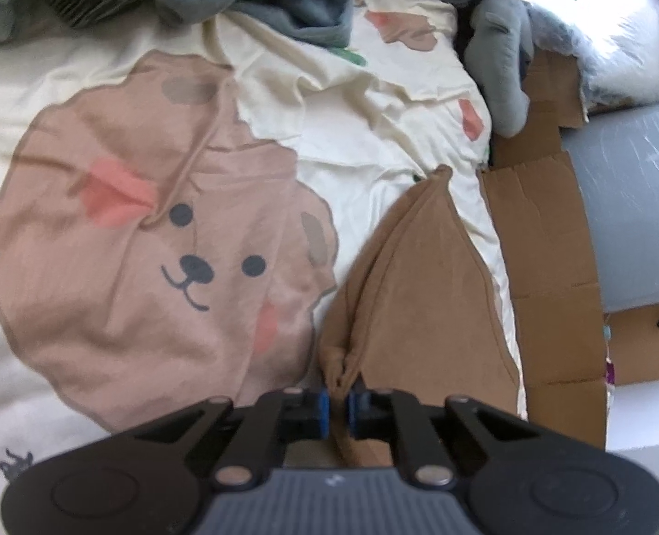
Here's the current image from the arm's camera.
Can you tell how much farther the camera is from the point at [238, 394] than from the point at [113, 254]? 0.025 metres
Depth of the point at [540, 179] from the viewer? 0.622 metres
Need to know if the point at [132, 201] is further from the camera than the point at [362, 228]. no
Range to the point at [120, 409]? 0.101 metres
